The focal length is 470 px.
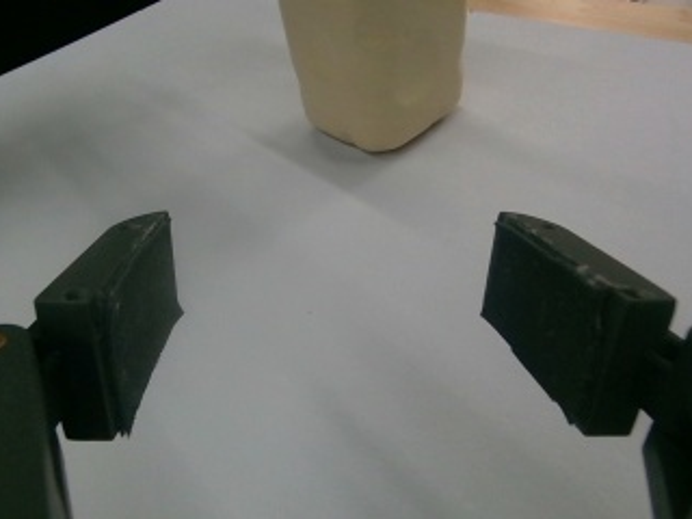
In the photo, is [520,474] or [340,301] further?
[340,301]

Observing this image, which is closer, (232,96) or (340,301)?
(340,301)

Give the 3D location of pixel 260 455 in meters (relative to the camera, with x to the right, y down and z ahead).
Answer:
(-0.032, 0.073, 0.171)

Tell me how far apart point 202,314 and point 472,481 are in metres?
0.137

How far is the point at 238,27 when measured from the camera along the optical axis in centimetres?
48.2

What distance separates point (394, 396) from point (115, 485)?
11.1 centimetres

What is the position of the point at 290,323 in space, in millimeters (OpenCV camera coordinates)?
(-25, 29, 211)

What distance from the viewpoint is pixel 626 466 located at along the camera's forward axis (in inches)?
6.08

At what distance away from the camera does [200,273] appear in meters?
0.242

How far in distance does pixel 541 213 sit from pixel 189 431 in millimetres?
190

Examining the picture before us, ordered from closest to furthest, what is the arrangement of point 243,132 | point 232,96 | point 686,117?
point 686,117, point 243,132, point 232,96

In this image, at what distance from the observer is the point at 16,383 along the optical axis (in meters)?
0.059

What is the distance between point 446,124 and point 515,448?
20.3 cm

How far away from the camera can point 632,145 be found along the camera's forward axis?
0.859ft

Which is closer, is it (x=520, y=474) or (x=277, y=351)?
(x=520, y=474)

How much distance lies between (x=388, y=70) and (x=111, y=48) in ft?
1.364

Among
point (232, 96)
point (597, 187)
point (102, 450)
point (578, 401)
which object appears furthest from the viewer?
point (232, 96)

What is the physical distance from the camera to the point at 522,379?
7.03 inches

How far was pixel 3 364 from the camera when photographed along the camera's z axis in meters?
0.063

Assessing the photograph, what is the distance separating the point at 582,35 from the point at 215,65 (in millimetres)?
299

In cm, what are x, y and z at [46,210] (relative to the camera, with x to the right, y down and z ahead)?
(-20.6, -3.4, 30.5)

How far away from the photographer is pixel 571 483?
0.153m

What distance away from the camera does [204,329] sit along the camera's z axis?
0.707 feet
